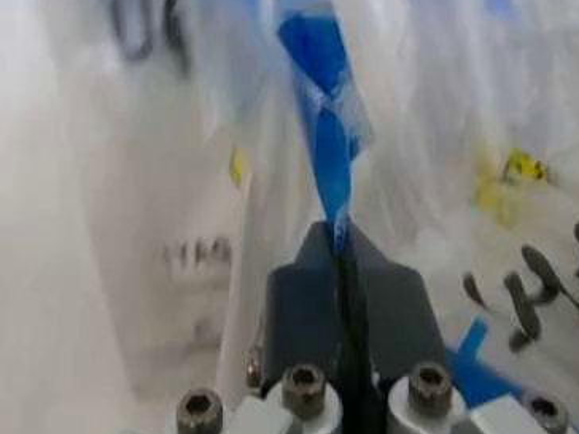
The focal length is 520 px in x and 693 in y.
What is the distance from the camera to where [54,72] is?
320 mm

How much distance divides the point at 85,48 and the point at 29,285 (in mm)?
149

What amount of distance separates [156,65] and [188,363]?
0.670 ft

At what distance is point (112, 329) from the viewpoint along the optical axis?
0.425 metres

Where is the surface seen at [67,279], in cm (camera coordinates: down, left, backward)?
(3.5, 16.6, -38.9)

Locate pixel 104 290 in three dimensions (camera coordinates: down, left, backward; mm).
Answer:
(41, 137, -383)

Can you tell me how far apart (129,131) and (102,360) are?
0.175 meters

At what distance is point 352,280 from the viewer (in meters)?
0.120

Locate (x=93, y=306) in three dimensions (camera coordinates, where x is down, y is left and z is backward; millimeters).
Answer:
(53, 154, -407)

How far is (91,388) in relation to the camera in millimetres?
445

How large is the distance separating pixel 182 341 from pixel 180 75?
0.583 ft

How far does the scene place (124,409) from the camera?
18.56 inches

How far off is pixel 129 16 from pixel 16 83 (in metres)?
0.077

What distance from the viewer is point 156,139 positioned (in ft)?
1.127

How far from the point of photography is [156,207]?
36.5 centimetres

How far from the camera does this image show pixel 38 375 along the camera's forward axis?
416 mm

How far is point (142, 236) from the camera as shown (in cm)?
37.2

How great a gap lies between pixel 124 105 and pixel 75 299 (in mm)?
139
